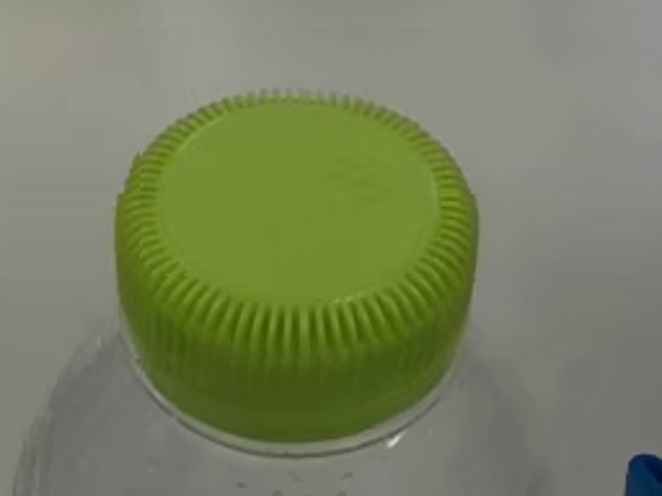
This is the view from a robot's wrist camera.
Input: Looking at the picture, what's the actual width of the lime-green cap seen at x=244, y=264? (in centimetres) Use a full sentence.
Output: The true width of the lime-green cap seen at x=244, y=264 is 3 cm.
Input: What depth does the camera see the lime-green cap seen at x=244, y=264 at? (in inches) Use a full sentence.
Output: The distance from the camera to the lime-green cap seen at x=244, y=264 is 3 in.
